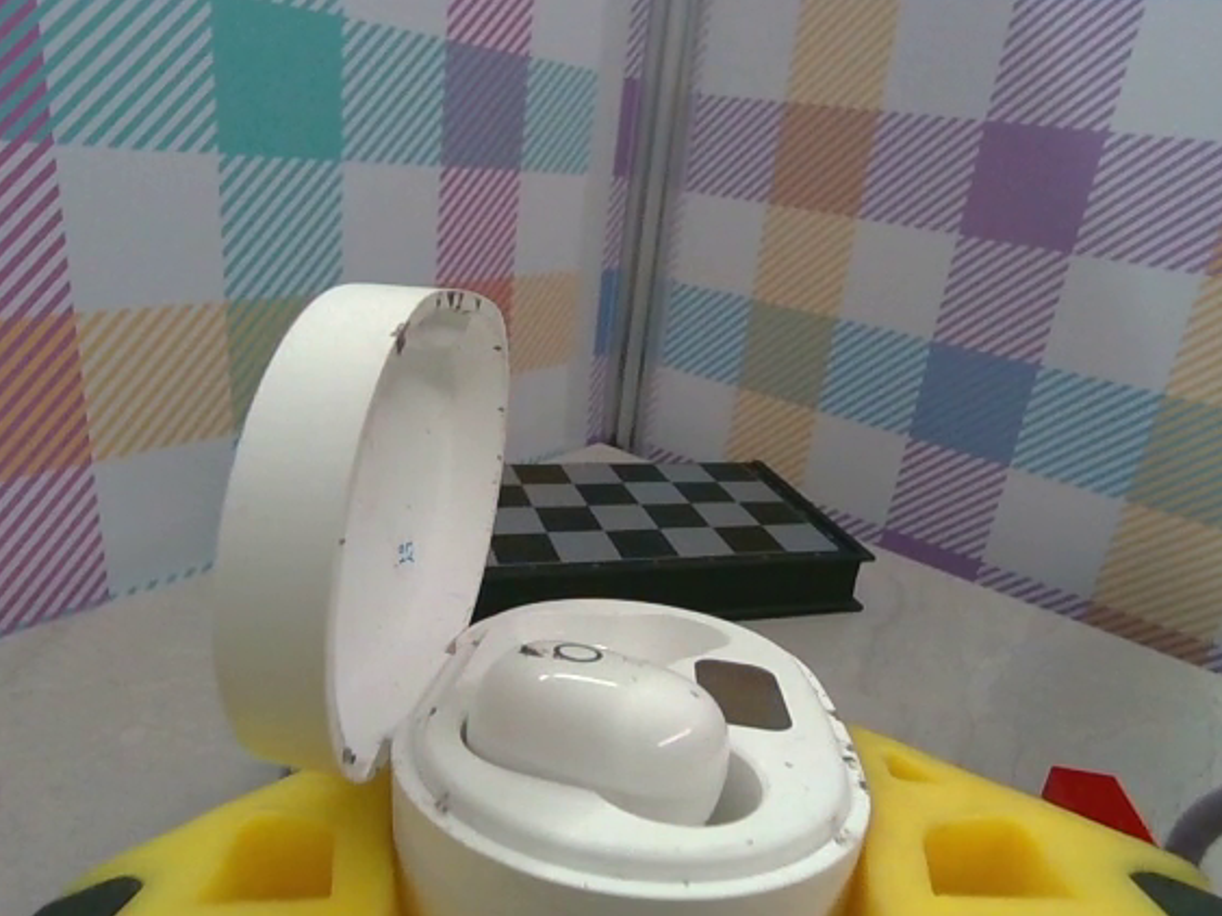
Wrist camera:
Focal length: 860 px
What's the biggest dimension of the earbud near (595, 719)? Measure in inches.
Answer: That's around 0.8 in.
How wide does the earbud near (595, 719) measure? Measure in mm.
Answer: I'd say 10 mm.
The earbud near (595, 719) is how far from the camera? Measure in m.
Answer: Close to 0.061 m.
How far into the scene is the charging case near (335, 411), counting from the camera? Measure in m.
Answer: Its depth is about 0.058 m.
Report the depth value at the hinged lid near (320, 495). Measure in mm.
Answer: Roughly 56 mm from the viewpoint.
